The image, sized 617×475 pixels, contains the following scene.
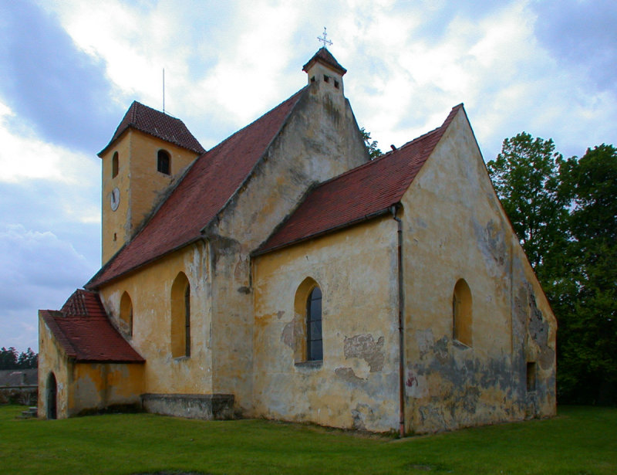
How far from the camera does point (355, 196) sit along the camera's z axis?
15.0 meters

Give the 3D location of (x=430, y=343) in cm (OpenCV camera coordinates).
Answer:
(289, 250, 1272)

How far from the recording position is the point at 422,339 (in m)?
12.5

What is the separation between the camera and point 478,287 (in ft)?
49.5

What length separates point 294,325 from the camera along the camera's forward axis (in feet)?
48.9

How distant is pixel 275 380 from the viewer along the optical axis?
49.4 ft

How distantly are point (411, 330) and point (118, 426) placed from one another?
810 centimetres

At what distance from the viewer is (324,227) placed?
14273mm

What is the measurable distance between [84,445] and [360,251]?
7.41 metres

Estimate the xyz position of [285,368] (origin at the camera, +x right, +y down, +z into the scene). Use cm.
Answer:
(-63, 360, 1485)

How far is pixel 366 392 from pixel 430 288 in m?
2.95

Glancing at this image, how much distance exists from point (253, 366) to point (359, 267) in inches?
196

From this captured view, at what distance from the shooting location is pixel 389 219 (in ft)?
41.5

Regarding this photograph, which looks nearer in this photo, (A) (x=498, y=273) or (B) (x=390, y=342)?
(B) (x=390, y=342)

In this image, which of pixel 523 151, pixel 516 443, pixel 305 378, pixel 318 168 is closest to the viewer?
pixel 516 443

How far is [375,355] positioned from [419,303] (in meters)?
1.62

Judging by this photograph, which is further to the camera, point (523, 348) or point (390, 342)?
point (523, 348)

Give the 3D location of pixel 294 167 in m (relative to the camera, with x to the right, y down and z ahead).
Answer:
(-0.48, -2.34, 17.97)

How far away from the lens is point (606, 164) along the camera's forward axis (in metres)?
25.6

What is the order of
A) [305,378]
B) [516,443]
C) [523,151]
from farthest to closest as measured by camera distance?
1. [523,151]
2. [305,378]
3. [516,443]

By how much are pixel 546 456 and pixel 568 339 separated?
16.5m

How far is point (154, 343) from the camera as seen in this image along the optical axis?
18219 mm

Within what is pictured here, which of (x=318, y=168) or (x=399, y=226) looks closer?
(x=399, y=226)
